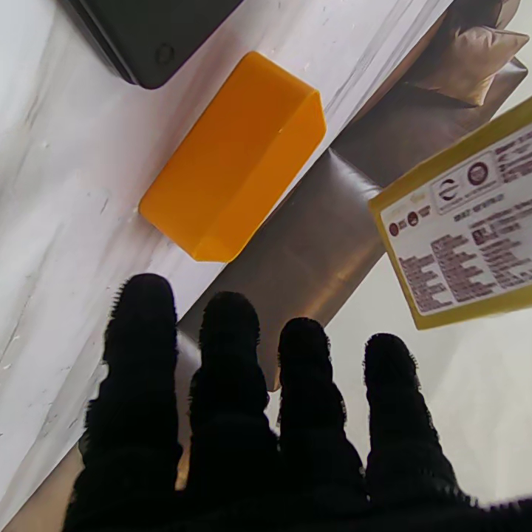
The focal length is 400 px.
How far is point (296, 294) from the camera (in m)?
0.636
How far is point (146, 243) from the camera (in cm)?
36.1
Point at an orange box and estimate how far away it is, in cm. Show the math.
Pixel: (252, 141)
Edge pixels: (178, 244), (296, 78)
Size in the image = sqrt((296 - 178)**2 + (244 - 78)**2) = 204 px
Real size ~ 15.4 cm
Distance from the camera = focal length * real size / size in the image = 400 * 15.4 / 204 = 30.2 cm
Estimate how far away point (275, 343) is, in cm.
61.3
